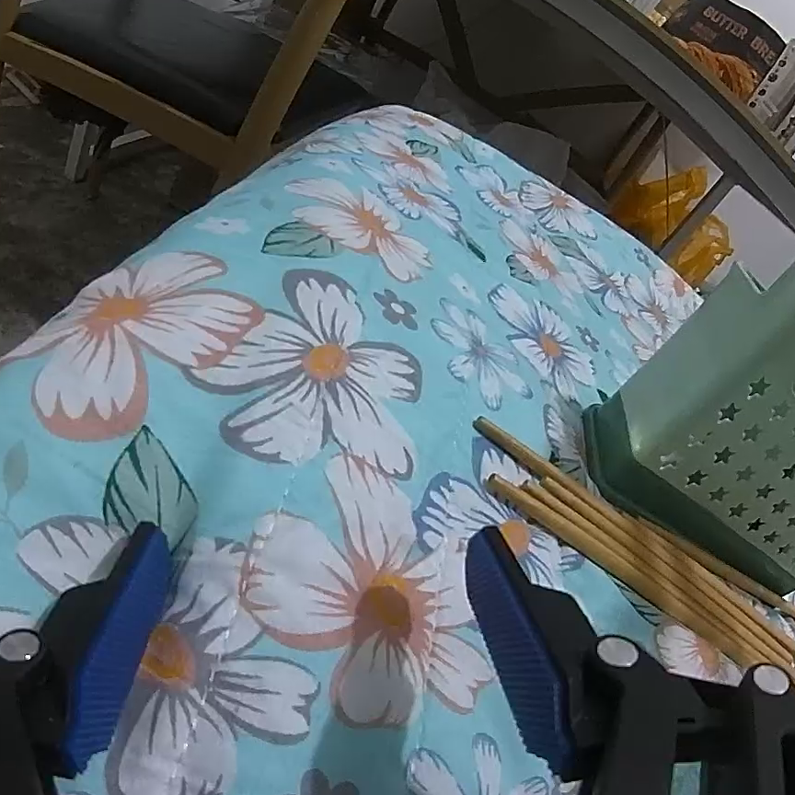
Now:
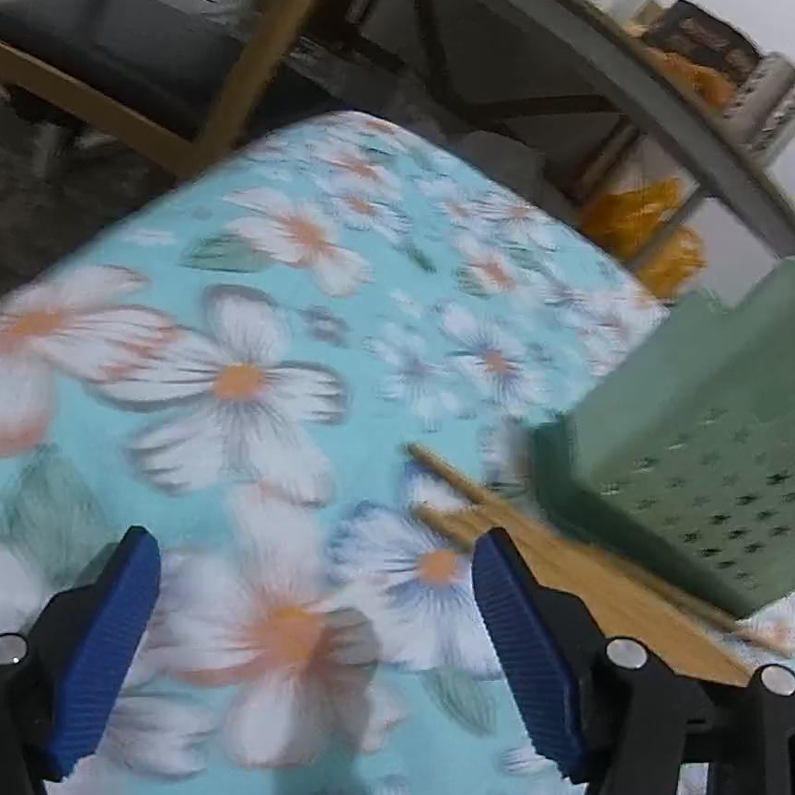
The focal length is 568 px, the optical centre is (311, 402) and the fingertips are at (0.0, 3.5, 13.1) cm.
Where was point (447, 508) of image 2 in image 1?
[514, 482]
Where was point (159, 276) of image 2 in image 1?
[237, 262]
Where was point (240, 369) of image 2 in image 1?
[324, 348]
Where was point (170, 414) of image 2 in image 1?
[261, 394]
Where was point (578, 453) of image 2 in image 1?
[628, 430]
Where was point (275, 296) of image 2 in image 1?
[349, 281]
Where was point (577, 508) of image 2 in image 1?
[629, 483]
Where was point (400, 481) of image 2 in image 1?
[472, 455]
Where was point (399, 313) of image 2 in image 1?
[460, 297]
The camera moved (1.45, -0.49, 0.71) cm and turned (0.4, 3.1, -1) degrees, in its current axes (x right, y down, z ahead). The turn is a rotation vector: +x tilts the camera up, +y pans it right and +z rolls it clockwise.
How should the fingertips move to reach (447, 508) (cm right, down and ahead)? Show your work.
Same point in image 1: (514, 482)
Lens distortion: too large to triangulate
Depth ~ 17.8 cm
Right of the camera ~ 4.4 cm
Down from the camera ~ 3.5 cm
Offset = (right, down, depth) - fingertips = (4.4, 3.5, 17.8) - (0.0, 3.5, 13.1) = (4.4, 0.0, 4.7) cm
Between the fingers? no
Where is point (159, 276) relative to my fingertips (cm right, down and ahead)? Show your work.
Same point in image 1: (237, 262)
Lens distortion: too large to triangulate
Depth ~ 17.0 cm
Right of the camera ~ -4.7 cm
Down from the camera ~ -3.9 cm
Offset = (right, down, depth) - fingertips = (-4.7, -3.9, 17.0) - (0.0, 3.5, 13.1) = (-4.7, -7.4, 3.9) cm
Between the fingers? no
